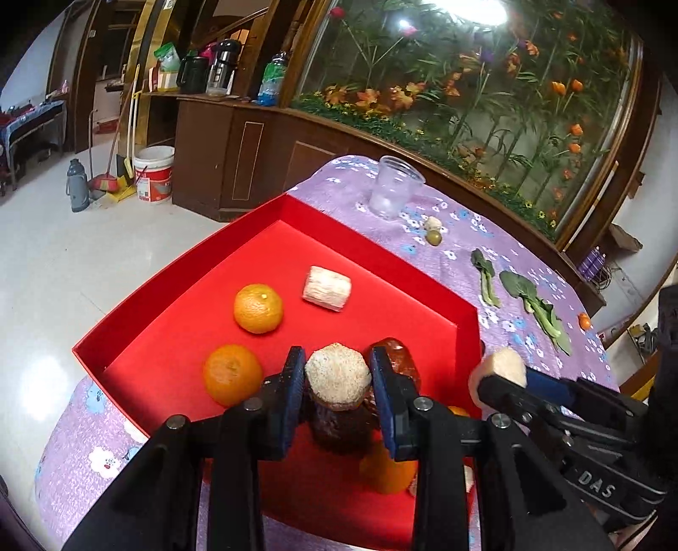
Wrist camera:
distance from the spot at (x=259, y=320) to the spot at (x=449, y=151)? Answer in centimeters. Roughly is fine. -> roughly 137 cm
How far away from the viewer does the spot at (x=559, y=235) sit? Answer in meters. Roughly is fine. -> The camera is 1.15 m from the spot at (x=559, y=235).
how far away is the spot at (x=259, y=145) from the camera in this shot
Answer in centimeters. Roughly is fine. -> Estimated at 123 cm.
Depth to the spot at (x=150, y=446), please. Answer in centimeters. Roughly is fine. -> About 5 cm.
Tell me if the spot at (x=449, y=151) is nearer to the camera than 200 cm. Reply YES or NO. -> YES.
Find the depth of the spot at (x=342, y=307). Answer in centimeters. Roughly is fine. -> 20 cm or so.
